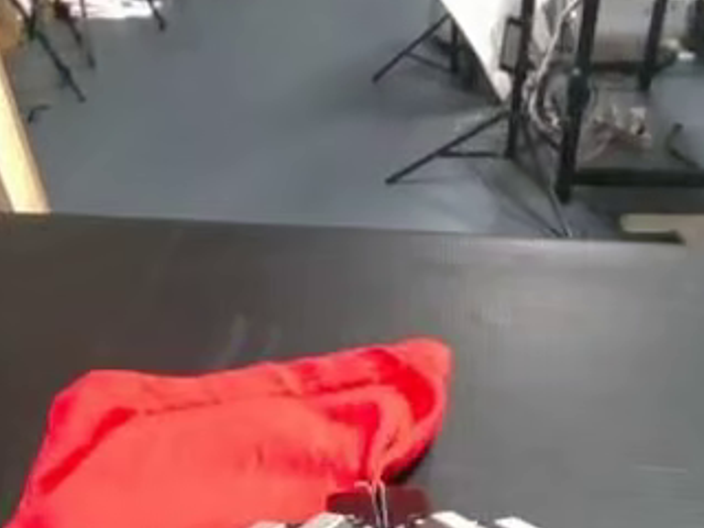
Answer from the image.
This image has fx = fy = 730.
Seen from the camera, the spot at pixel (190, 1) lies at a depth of fifteen feet.
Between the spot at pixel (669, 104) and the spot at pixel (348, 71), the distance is four feet.
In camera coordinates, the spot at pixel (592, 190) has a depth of seven feet.
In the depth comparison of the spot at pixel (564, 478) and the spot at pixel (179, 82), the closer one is the spot at pixel (564, 478).
